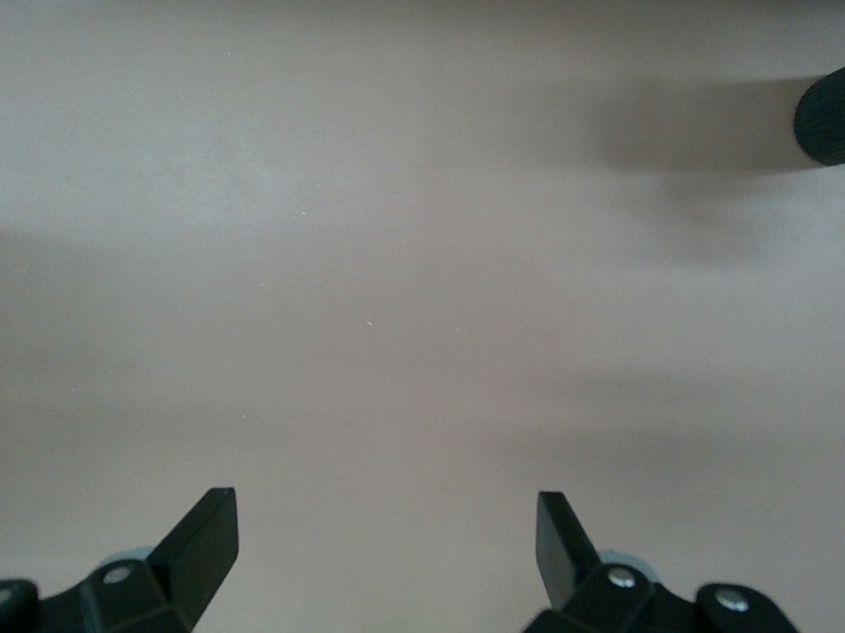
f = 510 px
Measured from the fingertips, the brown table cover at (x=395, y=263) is 432mm away.
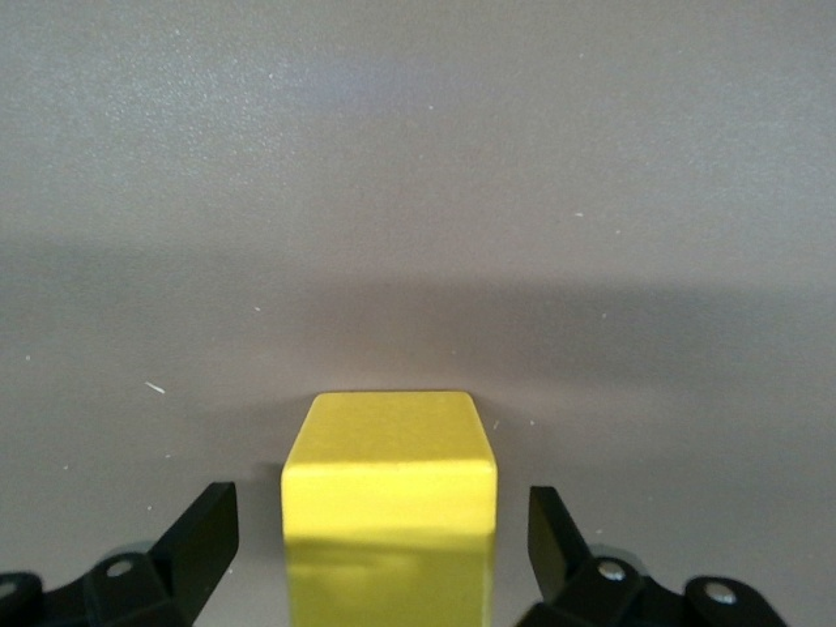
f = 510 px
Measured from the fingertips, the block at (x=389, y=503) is 50mm away.
